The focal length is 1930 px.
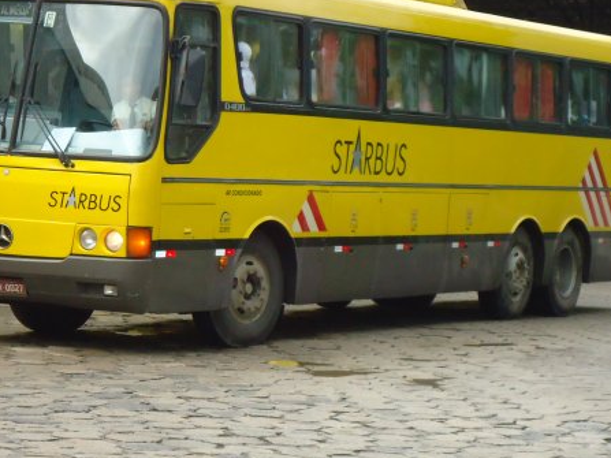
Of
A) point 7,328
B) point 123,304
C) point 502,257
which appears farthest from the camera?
point 502,257

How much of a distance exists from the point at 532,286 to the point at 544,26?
274 cm

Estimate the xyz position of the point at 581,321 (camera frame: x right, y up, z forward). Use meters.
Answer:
(2.82, -0.95, 19.81)

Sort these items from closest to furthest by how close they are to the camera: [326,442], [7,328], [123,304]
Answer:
[326,442] → [123,304] → [7,328]

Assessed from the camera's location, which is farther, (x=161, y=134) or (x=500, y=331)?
(x=500, y=331)

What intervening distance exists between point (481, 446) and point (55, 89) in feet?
17.0

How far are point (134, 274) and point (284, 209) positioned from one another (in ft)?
7.18

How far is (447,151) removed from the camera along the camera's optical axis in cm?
1808

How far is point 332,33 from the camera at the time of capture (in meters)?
16.2

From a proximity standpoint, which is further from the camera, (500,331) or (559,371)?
(500,331)

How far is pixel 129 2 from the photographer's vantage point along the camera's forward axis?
13937 mm

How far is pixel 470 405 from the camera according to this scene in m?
11.9

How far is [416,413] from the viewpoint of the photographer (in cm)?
1143

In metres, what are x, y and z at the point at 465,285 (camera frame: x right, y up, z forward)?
(1.53, -0.53, 18.44)

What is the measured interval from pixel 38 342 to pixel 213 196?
5.87ft

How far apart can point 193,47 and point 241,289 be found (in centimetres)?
195

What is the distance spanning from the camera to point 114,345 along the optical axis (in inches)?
584

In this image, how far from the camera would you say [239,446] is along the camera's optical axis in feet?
31.9

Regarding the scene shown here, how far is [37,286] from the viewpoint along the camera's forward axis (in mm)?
13715

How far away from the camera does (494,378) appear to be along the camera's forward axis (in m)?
13.6

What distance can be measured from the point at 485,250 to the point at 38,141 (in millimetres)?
6213

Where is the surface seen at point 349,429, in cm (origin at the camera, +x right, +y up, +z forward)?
(24, -110, 1057)

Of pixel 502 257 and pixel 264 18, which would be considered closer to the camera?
pixel 264 18
